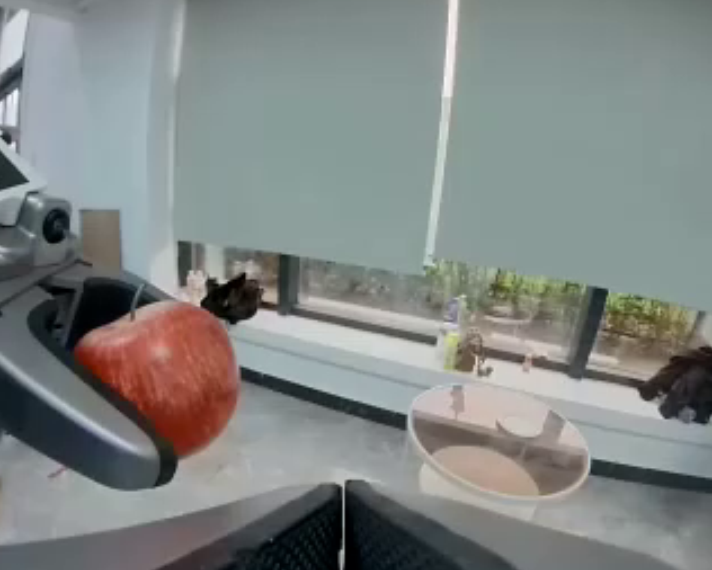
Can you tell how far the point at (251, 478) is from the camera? 1.37 m
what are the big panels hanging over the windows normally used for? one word shading
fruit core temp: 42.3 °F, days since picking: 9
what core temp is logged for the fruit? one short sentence The fruit's logged core temp is 42.3 °F.
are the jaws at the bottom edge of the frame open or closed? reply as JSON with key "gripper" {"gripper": "closed"}
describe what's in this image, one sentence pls A wrist camera view of a red apple held by a gripper on the left, with a round glossy dish on a grey surface and a windowsill with half-lowered blinds behind.
